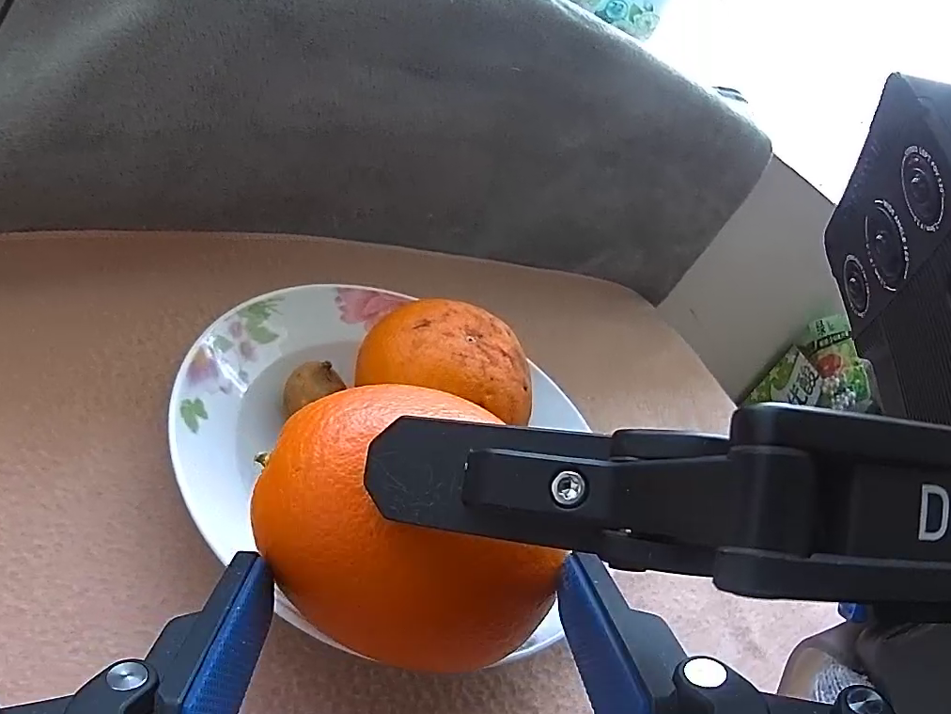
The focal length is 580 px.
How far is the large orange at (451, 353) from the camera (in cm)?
22.4
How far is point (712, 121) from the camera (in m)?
0.328
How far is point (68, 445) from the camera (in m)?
0.182
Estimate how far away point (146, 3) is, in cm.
16.5
